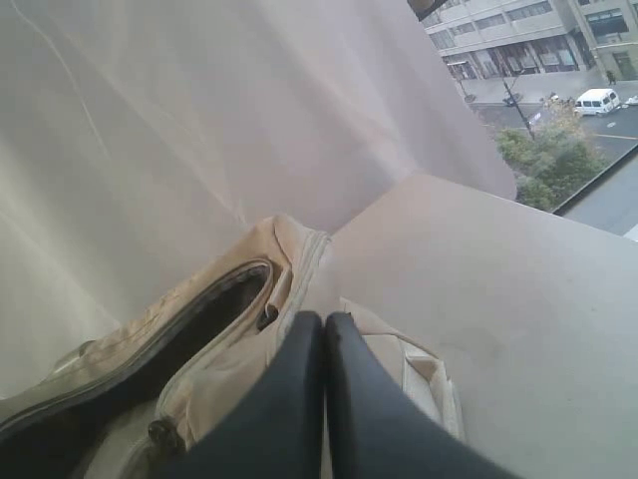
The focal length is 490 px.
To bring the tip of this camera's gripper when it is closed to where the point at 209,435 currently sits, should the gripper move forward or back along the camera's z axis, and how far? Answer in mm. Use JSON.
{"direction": "back", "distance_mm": 51}

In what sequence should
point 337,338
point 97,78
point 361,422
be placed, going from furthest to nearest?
point 97,78 → point 337,338 → point 361,422

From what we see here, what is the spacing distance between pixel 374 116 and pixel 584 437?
2.044 ft

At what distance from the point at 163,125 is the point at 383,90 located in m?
0.359

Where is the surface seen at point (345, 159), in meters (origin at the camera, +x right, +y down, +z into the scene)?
(0.047, -0.102, 0.841)

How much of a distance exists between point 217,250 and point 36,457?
1.249 ft

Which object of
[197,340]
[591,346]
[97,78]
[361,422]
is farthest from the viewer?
[97,78]

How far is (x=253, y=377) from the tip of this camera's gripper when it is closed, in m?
0.126

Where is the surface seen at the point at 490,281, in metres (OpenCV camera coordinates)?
(0.160, 0.059, 0.457)

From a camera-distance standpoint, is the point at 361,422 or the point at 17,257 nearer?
the point at 361,422

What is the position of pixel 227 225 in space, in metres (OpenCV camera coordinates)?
(-0.150, 0.011, 0.812)

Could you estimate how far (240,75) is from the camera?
30.39 inches

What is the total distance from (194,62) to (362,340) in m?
0.728

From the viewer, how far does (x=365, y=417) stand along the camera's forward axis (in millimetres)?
74

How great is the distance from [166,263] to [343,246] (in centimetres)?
29.1

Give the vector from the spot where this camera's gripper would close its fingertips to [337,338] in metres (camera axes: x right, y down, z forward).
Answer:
(0.004, -0.007, -0.019)

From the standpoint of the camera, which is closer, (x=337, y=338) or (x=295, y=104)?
(x=337, y=338)

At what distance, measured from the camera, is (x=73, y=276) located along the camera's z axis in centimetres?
76.0

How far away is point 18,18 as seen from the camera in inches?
26.92

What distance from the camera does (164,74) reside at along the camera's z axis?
0.746 metres

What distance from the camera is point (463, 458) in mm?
64

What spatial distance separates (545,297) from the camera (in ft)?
1.311

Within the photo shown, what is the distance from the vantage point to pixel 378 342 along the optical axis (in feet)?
1.311

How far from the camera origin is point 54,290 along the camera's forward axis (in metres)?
0.757

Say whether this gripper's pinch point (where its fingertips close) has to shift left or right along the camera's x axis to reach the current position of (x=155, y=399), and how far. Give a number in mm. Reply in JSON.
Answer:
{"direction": "left", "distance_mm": 175}

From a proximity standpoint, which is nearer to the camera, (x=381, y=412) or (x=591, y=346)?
(x=381, y=412)

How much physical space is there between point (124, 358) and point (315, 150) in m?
0.456
